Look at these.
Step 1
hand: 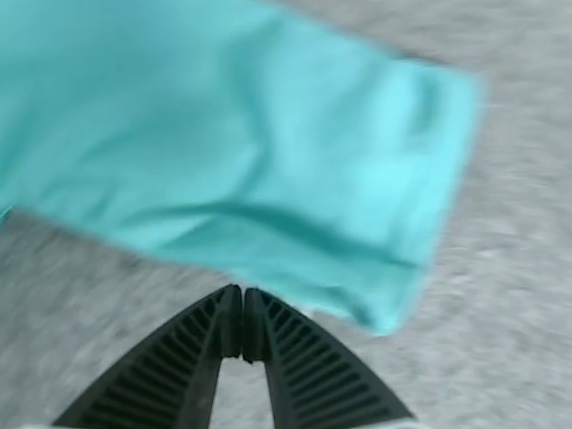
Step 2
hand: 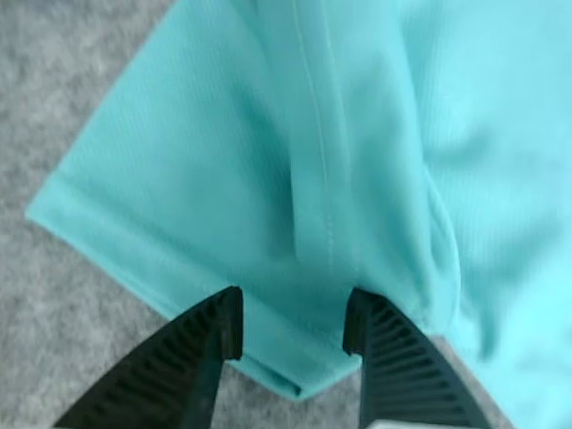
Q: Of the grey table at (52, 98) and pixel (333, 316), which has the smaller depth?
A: pixel (333, 316)
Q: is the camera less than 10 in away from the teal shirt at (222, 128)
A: yes
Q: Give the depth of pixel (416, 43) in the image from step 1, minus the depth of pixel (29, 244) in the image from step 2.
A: 3 in
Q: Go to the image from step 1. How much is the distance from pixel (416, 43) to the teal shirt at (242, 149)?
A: 4 in
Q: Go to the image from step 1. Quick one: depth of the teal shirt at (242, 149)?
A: 9 in
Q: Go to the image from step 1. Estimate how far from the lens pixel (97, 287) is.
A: 9 in
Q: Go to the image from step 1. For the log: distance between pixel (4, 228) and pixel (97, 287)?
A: 2 in
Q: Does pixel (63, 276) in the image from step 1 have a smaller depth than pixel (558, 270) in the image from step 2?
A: no
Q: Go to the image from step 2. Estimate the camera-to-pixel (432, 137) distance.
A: 6 in
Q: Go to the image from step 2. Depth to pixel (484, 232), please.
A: 5 in
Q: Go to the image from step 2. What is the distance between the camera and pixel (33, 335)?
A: 6 in
